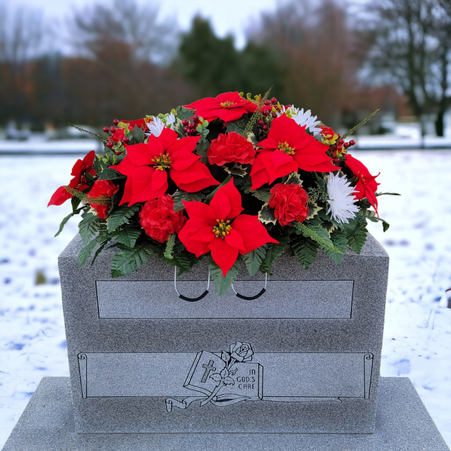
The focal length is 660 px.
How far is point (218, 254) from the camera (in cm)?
107.3
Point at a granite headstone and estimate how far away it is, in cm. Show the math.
Position in the image: (225, 345)
Edges: (67, 350), (381, 343)
Span in pixels = sqrt((381 - 67)^2 + (350 - 343)^2) = 314 px
Physical span: about 60.0 cm
Distance from the camera = focal length * physical span / span in pixels = 660 * 60.0 / 314 = 126.1 cm
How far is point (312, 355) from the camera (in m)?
1.273
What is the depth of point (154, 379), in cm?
129.0
